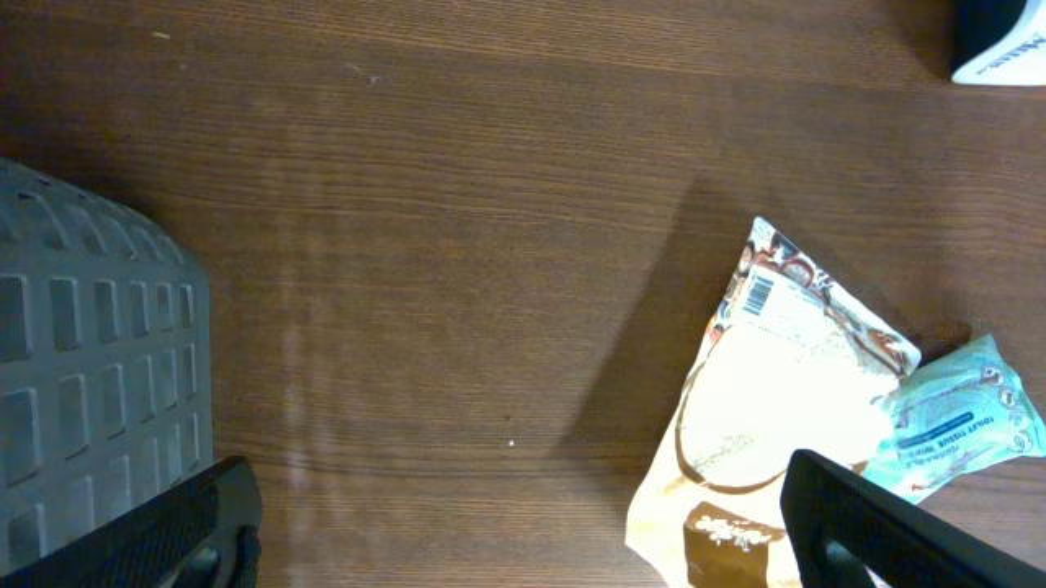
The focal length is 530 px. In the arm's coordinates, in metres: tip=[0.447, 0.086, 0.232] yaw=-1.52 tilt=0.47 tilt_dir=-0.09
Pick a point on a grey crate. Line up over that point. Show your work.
Grey crate: pixel (103, 286)
Going straight down, the gripper lands at: (497, 350)
Gap right in the image ≈ -0.162 m
Gap up in the image ≈ 0.036 m
Image right, in the arm's axes = (cos(yaw), sin(yaw)) = (cos(-1.52), sin(-1.52)) = (0.051, -0.999)
Image up, in the arm's axes = (-sin(yaw), cos(yaw)) = (0.999, 0.051)
Move = gap right × image right + gap up × image up = -0.162 × (0.051, -0.999) + 0.036 × (0.999, 0.051) = (0.028, 0.164) m
Goal = tip + move = (0.447, 0.086) + (0.028, 0.164) = (0.475, 0.250) m
Length of the move = √(0.028² + 0.164²) = 0.166 m
Already lined up (within 0.02 m)? 0.166 ≥ 0.02, so no
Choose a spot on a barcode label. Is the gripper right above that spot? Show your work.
Barcode label: pixel (764, 285)
Going straight down, the gripper lands at: (497, 350)
Gap right in the image ≈ 0.162 m
Gap up in the image ≈ 0.042 m
Image right, in the arm's axes = (cos(yaw), sin(yaw)) = (cos(-1.52), sin(-1.52)) = (0.051, -0.999)
Image up, in the arm's axes = (-sin(yaw), cos(yaw)) = (0.999, 0.051)
Move = gap right × image right + gap up × image up = 0.162 × (0.051, -0.999) + 0.042 × (0.999, 0.051) = (0.050, -0.160) m
Goal = tip + move = (0.447, 0.086) + (0.050, -0.160) = (0.497, -0.074) m
Length of the move = √(0.050² + (-0.160)²) = 0.168 m
Lined up (within 0.02 m)? 0.168 ≥ 0.02, so no
